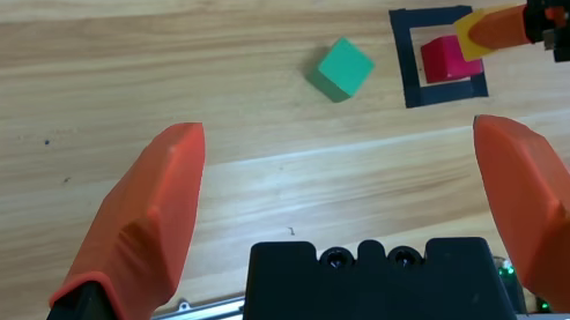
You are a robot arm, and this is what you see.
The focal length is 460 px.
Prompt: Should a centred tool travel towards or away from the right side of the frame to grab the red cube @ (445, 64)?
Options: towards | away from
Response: towards

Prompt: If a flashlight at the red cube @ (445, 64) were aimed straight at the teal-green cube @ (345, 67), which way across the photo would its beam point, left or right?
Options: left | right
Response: left

